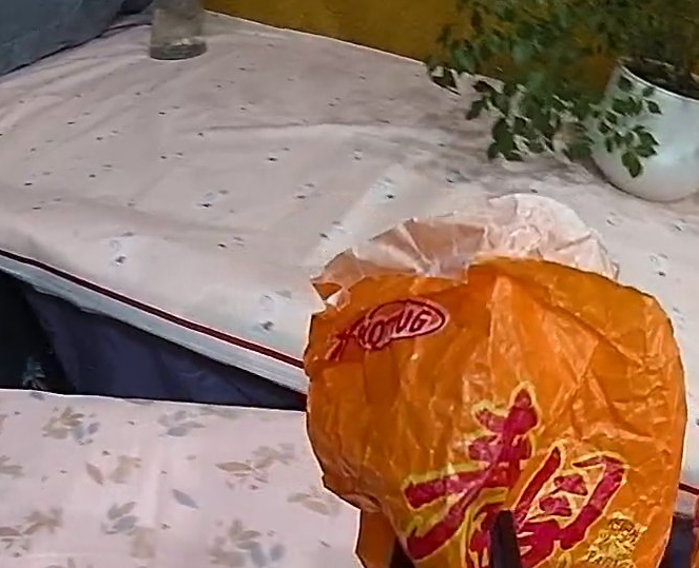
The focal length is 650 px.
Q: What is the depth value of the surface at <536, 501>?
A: Relative to the camera, the surface at <536, 501> sits at a depth of 11.2cm.
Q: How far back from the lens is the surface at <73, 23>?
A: The surface at <73, 23> has a depth from the camera of 101.6cm.
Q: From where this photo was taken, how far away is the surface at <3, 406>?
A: From where the picture was taken, the surface at <3, 406> is about 44.6cm away.
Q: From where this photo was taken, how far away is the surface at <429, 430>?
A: Along the camera's viewing axis, the surface at <429, 430> is 10.3cm out.
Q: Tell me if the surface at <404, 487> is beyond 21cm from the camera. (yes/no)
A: No
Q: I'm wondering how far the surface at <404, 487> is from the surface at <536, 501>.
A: distance from the surface at <536, 501> to the surface at <404, 487> is roughly 2.9cm
